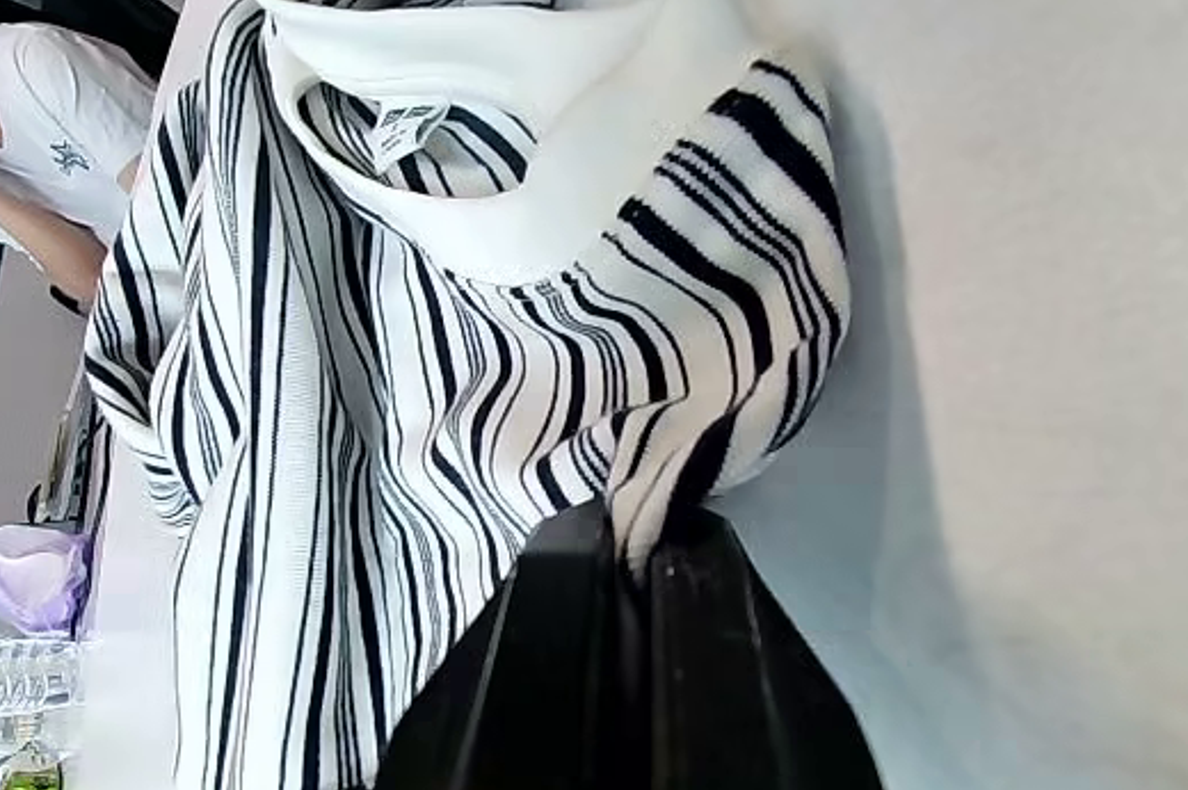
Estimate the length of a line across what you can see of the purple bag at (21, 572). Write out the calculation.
Physical size ≈ 8.9 cm
Edge pixels: (15, 625), (27, 525)
Size in pixels = √((27 - 15)² + (625 - 525)²) = 101 px
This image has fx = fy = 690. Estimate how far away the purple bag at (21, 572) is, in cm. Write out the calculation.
Depth = focal length · physical size / size in pixels = 690 · 8.9 / 101 = 60.8 cm
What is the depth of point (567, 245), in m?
0.129
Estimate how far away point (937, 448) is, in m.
0.086
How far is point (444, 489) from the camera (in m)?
0.148
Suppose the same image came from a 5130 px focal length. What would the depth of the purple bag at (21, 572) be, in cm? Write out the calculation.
Depth = focal length · physical size / size in pixels = 5130 · 8.9 / 101 = 452.0 cm
